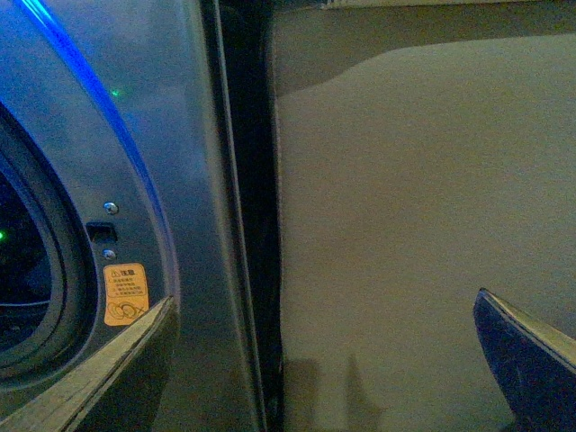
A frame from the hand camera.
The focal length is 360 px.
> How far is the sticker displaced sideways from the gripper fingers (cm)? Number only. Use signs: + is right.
-13.0
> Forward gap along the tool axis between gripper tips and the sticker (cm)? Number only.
12.8
